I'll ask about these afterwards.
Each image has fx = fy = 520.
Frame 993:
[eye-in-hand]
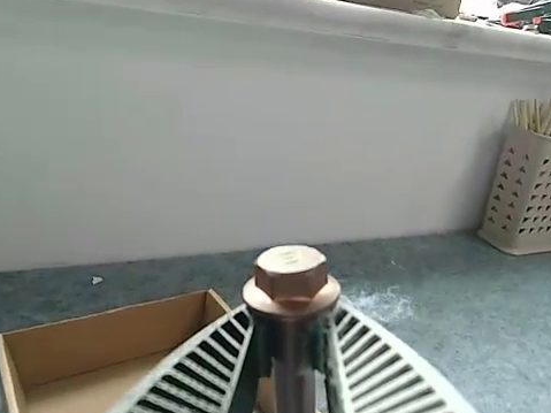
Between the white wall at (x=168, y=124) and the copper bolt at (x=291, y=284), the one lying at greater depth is the white wall.
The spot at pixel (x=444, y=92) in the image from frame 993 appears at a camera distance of 591 mm.
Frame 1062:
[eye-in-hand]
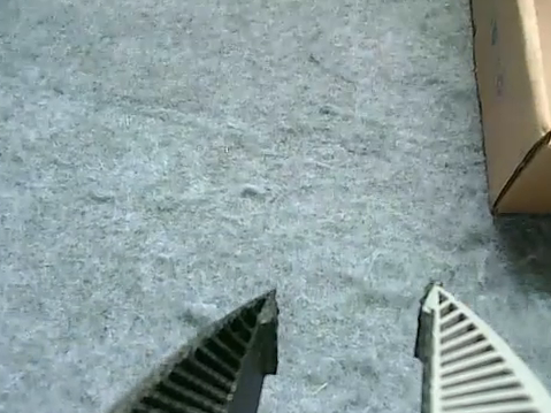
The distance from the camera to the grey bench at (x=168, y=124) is 225 mm.
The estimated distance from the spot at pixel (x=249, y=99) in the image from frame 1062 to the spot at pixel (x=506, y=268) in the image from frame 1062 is 124 mm.
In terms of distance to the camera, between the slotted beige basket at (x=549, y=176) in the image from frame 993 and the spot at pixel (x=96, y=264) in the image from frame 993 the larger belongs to the slotted beige basket at (x=549, y=176) in the image from frame 993.
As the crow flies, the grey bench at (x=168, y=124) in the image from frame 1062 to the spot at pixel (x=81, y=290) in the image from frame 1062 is 76 mm.
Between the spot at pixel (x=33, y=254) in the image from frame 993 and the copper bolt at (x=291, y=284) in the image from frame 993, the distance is 443 mm.
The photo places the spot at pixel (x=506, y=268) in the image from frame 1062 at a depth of 181 mm.
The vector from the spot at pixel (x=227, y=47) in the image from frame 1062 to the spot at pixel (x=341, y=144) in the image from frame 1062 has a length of 73 mm.
